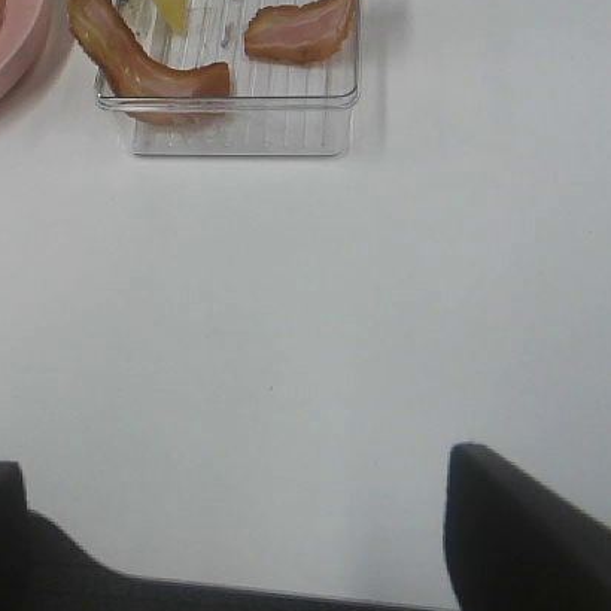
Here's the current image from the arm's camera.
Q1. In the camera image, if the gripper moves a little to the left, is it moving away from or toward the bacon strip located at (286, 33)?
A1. Away from

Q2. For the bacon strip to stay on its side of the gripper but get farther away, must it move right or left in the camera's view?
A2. Right

